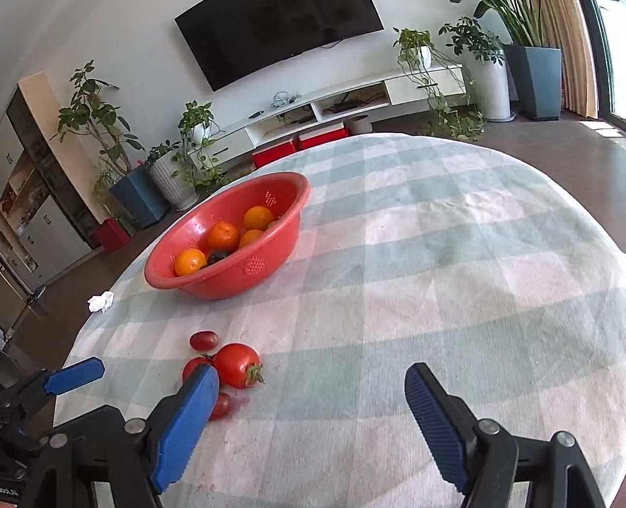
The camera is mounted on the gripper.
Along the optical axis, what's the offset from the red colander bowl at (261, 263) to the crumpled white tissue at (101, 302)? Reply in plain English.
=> From the viewpoint, the crumpled white tissue at (101, 302) is farther than the red colander bowl at (261, 263) by approximately 12.5 cm.
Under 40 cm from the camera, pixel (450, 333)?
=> Yes.
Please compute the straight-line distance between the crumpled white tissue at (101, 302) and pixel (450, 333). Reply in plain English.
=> The real-world distance between the crumpled white tissue at (101, 302) and pixel (450, 333) is approximately 47.8 cm.
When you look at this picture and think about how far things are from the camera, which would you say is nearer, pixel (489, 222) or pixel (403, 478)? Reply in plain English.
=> Of pixel (489, 222) and pixel (403, 478), the lower depth value goes to pixel (403, 478).
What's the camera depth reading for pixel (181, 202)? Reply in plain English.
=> In this image, the depth of pixel (181, 202) is roughly 230.6 cm.
